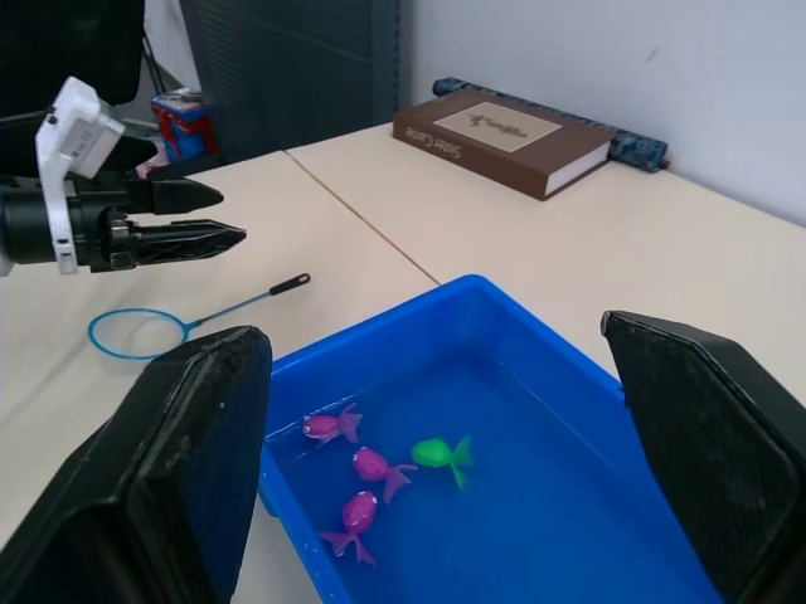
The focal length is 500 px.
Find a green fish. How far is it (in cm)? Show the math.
Position in the image: (432, 452)
Endpoints: (419, 464), (473, 462)
Size in pixels = sqrt((473 - 419)^2 + (464 - 462)^2) = 54 px
True size: about 3.4 cm
Depth = focal length * true size / size in pixels = 500 * 3.4 / 54 = 31.5 cm
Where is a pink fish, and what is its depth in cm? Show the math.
Position in the image: (370, 464)
Endpoints: (363, 447), (402, 486)
Size in pixels = sqrt((402 - 363)^2 + (486 - 447)^2) = 55 px
True size: about 3.2 cm
Depth = focal length * true size / size in pixels = 500 * 3.2 / 55 = 29.1 cm
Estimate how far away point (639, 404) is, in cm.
8.8
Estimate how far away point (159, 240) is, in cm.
30.4
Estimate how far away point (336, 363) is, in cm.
29.4
